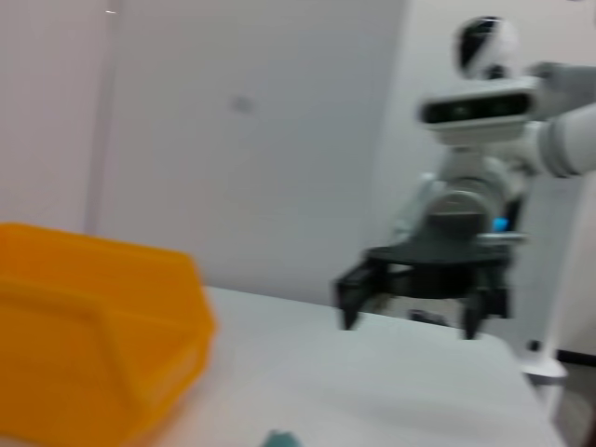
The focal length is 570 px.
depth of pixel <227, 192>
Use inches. 32.6
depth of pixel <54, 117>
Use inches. 27.7
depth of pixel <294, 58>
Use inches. 31.2
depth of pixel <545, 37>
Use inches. 89.0
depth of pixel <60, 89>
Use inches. 27.9
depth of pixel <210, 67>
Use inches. 31.8
